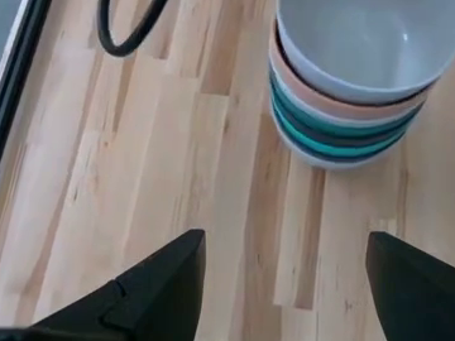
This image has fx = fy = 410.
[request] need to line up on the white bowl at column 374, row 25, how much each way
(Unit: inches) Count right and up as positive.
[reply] 3.6, 2.4
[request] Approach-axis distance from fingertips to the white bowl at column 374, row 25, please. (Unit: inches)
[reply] 11.3
